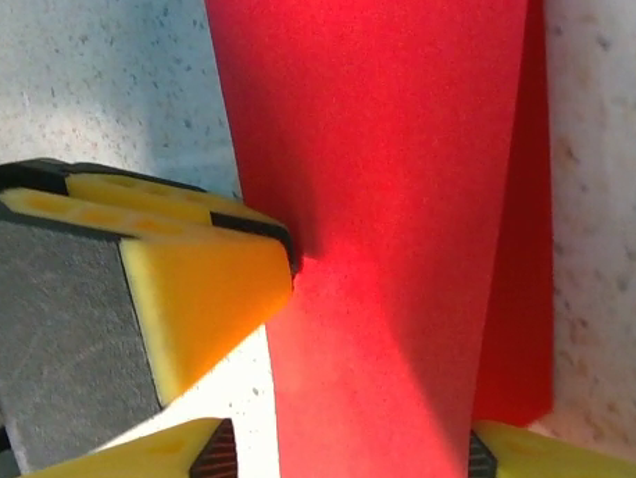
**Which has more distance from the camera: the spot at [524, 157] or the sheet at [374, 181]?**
The sheet at [374, 181] is the more distant one.

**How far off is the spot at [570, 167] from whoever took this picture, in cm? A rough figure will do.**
Approximately 8 cm.

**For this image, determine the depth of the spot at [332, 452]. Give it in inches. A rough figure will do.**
Around 6 in.

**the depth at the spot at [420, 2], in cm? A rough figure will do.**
I'd estimate 9 cm.

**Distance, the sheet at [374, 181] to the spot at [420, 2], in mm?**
About 36 mm apart.

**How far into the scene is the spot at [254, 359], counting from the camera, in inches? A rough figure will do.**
7 in from the camera.

